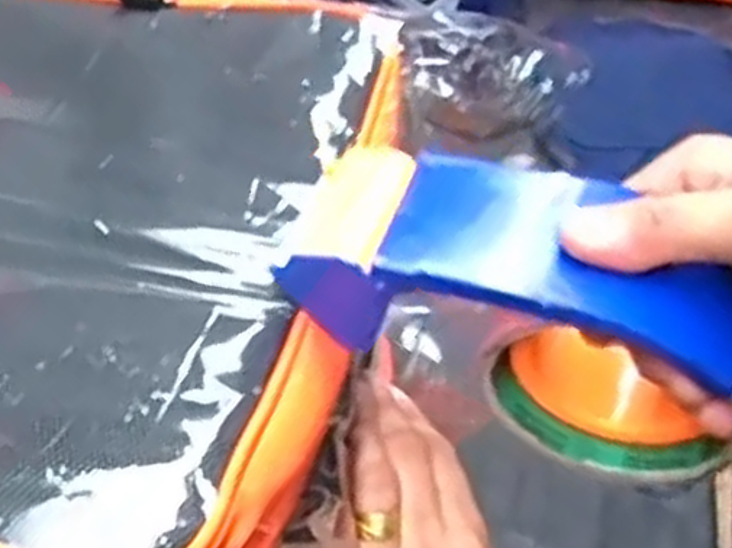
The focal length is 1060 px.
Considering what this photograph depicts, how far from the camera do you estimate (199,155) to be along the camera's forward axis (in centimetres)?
40.9

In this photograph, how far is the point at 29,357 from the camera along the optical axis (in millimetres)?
331

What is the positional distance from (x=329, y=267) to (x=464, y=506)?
0.121 meters

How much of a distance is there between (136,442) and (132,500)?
0.061 ft

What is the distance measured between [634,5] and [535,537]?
18.43 inches

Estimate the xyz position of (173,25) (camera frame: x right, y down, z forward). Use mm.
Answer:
(-86, -112, 463)

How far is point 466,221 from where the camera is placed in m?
0.343

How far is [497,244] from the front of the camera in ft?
1.101

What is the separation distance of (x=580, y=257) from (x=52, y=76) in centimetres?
23.7

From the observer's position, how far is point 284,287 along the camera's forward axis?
356 mm

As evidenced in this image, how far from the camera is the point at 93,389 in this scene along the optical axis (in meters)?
0.325

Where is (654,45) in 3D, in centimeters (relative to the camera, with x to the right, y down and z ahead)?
(20.8, -16.6, 78.4)

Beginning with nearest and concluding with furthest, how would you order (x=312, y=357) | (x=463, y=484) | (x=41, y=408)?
(x=41, y=408)
(x=312, y=357)
(x=463, y=484)

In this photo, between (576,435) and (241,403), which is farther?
(576,435)

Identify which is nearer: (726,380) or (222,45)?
(726,380)

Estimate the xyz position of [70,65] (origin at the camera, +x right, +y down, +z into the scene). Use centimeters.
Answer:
(-12.7, -8.9, 44.0)

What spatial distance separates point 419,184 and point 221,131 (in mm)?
96

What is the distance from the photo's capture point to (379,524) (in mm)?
393

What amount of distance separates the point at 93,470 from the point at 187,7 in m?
0.250

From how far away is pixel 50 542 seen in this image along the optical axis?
294 millimetres

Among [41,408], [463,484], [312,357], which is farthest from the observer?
[463,484]

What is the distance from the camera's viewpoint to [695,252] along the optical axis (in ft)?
1.056

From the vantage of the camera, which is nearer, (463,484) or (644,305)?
(644,305)
